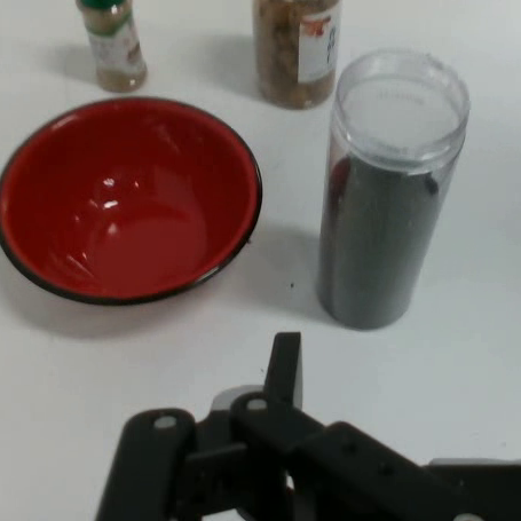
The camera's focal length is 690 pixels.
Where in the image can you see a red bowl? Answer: (125, 199)
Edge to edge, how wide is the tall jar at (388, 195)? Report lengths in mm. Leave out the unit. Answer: 59
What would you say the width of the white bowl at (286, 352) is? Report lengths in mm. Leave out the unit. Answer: can't see any white bowl
